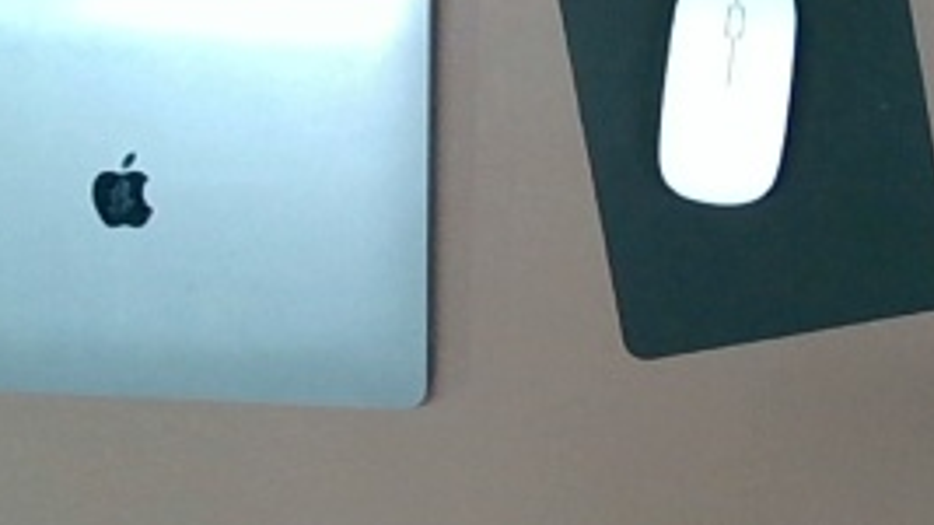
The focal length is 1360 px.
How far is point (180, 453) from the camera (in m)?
0.68
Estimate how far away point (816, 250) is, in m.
0.66
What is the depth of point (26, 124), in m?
0.66
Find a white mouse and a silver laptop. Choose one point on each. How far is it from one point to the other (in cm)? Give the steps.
White mouse: pixel (722, 127), depth ≈ 62.9 cm
Silver laptop: pixel (117, 180), depth ≈ 65.8 cm
Gap across the image ≈ 29.3 cm
Depth gap = 65.8 - 62.9 = 2.9 cm
Total distance = √(gap across the image² + depth gap²) = √(29.3² + 2.9²) = 29.4 cm
